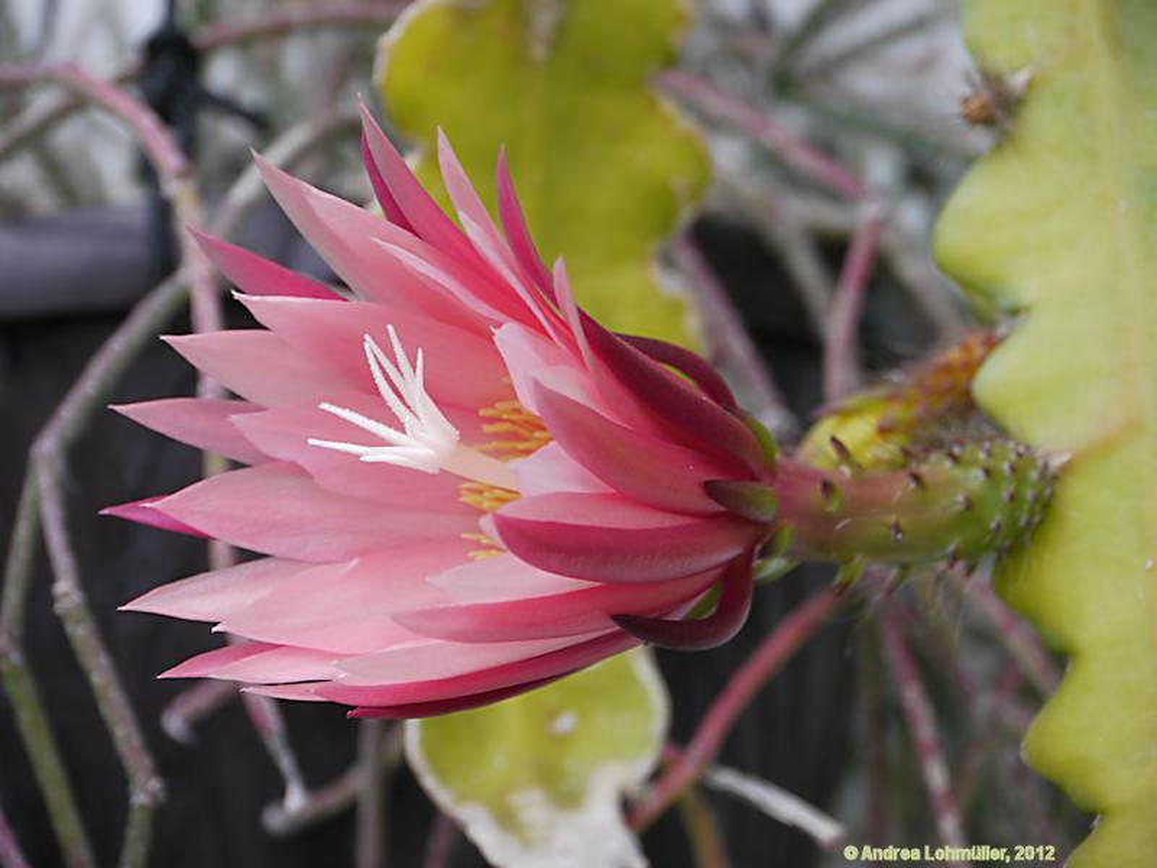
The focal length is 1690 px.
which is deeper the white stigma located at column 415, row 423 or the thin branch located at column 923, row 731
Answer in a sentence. Given the white stigma located at column 415, row 423 and the thin branch located at column 923, row 731, the farther one from the lens is the thin branch.
